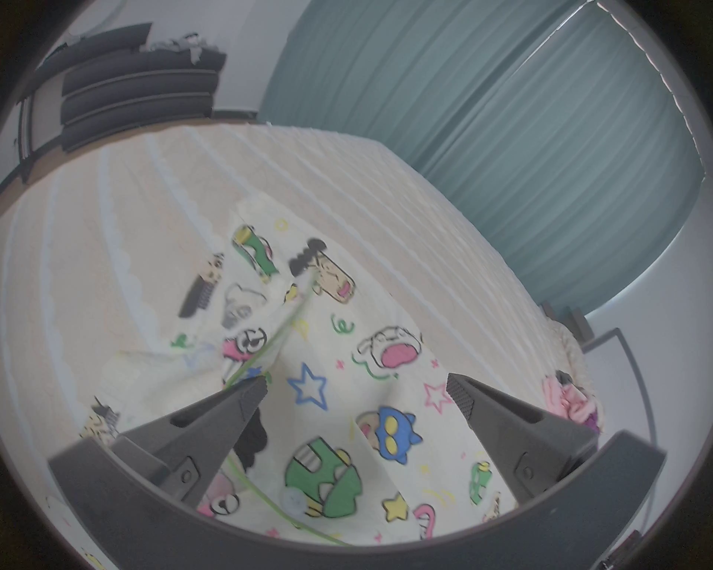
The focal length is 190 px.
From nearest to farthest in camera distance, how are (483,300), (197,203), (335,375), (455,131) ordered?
(335,375)
(197,203)
(483,300)
(455,131)

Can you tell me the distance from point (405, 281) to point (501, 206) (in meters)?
1.250

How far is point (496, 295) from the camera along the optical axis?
0.429 meters

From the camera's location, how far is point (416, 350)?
0.481 ft

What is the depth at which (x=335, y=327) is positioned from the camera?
15.3 centimetres

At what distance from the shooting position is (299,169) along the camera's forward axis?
0.936 feet

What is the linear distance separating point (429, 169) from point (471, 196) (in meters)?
0.326

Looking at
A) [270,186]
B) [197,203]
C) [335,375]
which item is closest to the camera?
[335,375]

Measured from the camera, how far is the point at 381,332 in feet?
0.506

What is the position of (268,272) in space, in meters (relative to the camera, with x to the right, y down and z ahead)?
(-0.071, -0.010, 0.148)

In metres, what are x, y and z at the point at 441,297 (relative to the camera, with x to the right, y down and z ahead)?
(0.128, 0.019, 0.273)

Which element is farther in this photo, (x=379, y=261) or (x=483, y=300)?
(x=483, y=300)

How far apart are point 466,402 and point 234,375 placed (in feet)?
0.394

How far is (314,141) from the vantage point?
1.332 feet

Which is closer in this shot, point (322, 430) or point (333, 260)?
point (322, 430)

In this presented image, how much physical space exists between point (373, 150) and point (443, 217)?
39.8 cm

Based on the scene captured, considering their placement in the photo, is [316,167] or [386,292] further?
[316,167]

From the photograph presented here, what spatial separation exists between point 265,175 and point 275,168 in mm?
33

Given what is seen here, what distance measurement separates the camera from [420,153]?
3.485ft

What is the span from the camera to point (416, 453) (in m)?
0.117

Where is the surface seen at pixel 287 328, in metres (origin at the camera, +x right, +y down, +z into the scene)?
(-0.048, 0.031, 0.129)

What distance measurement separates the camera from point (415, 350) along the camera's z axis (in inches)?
5.77

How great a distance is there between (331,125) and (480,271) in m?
1.492
